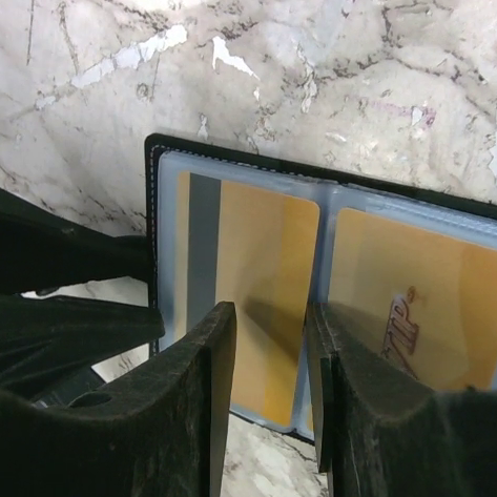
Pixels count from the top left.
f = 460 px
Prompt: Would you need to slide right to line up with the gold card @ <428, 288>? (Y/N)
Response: Y

